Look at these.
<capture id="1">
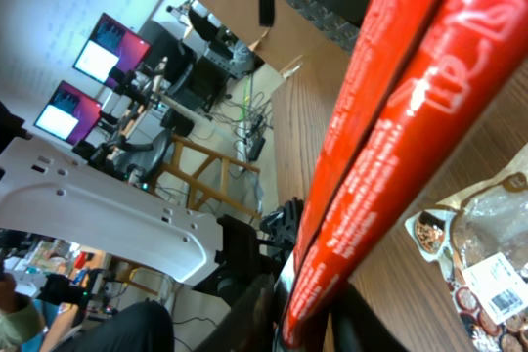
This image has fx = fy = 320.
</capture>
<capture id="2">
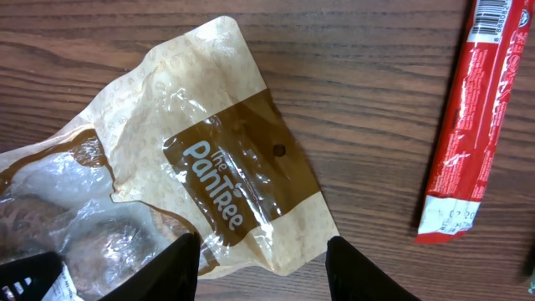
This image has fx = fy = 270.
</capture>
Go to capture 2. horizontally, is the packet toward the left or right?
Left.
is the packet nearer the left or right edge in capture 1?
Right.
